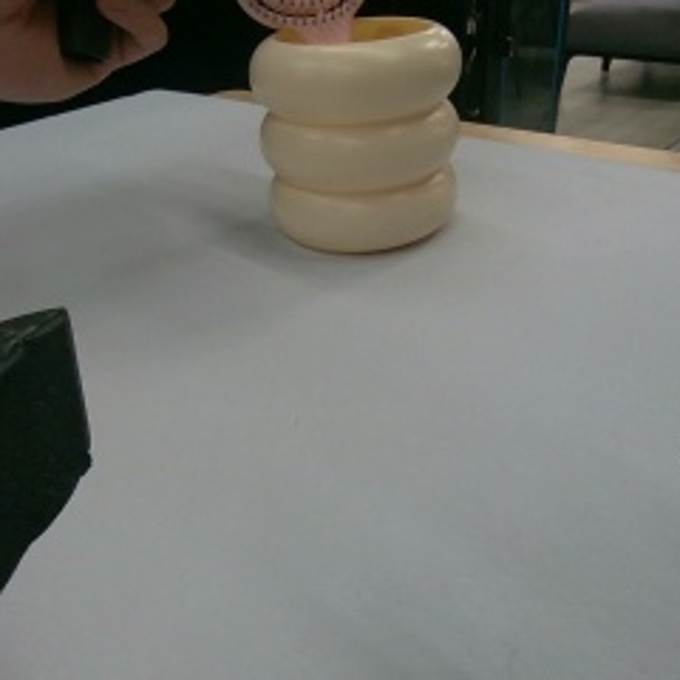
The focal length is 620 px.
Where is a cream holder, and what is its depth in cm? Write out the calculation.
Pixel: (355, 134)
Edges: (262, 136), (457, 136)
Size in pixels = 457 - 262 = 195 px
Actual size ≈ 9.6 cm
Depth = focal length * actual size / size in pixels = 620 * 9.6 / 195 = 30.5 cm
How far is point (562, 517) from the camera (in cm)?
17.3
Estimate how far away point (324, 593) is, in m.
0.16
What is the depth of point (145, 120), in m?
0.59
